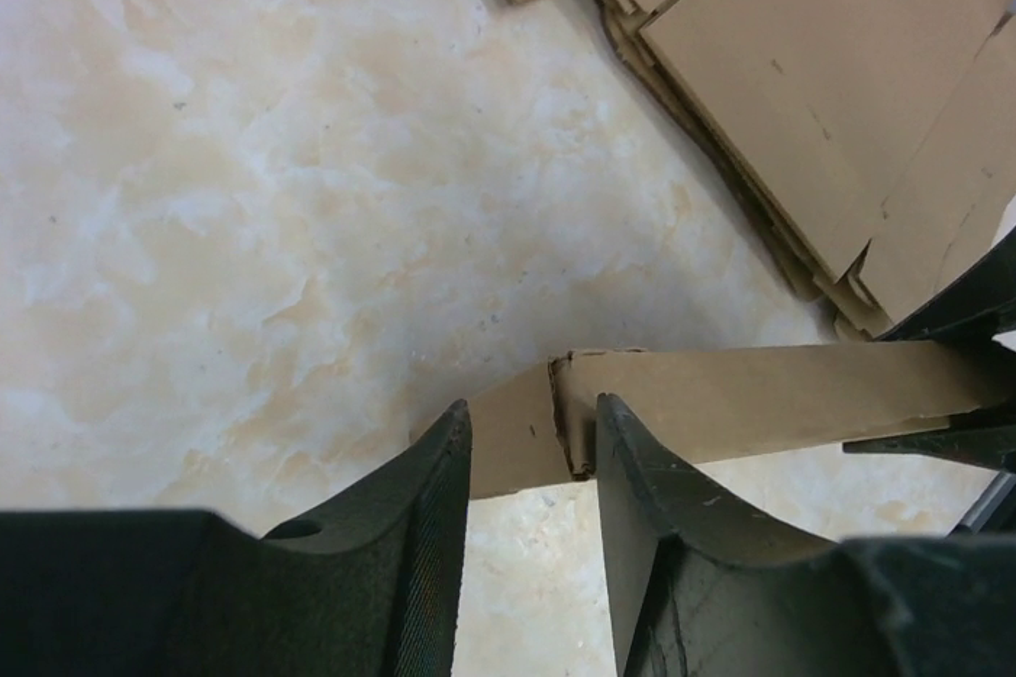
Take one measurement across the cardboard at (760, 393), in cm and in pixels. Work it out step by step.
Physical span ≈ 3.1 cm
Edges: (754, 348), (769, 451)
Span in pixels = √((769 − 754)² + (451 − 348)²) = 104 px
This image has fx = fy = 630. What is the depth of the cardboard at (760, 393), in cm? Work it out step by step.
Distance = focal length × physical span / span in pixels = 630 × 3.1 / 104 = 18.8 cm
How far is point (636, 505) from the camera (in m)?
0.087
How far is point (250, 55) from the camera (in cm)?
26.3
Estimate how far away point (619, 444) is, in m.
0.113
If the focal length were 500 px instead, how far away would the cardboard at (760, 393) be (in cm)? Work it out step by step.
Distance = focal length × physical span / span in pixels = 500 × 3.1 / 104 = 14.9 cm
